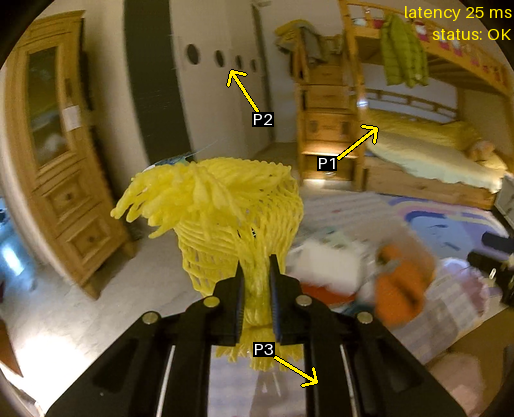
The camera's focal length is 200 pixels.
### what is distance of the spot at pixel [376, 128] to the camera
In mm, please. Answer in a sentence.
Relative to the camera, the spot at pixel [376, 128] sits at a depth of 1684 mm.

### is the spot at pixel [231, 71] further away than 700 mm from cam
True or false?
true

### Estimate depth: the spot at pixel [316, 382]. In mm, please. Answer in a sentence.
The spot at pixel [316, 382] sits 40 mm from the camera.

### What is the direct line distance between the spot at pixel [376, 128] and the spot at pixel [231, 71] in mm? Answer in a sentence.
The actual distance between the spot at pixel [376, 128] and the spot at pixel [231, 71] is close to 1576 mm.

